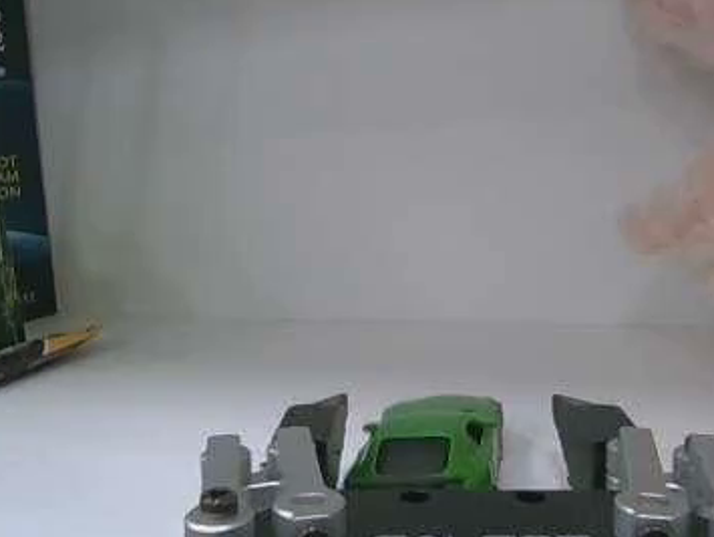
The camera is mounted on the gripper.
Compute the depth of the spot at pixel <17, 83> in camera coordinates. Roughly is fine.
approximately 53 cm

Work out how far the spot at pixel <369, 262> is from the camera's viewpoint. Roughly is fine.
approximately 45 cm

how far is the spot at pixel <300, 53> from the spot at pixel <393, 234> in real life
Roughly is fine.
approximately 11 cm

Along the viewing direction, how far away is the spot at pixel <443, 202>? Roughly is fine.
approximately 42 cm

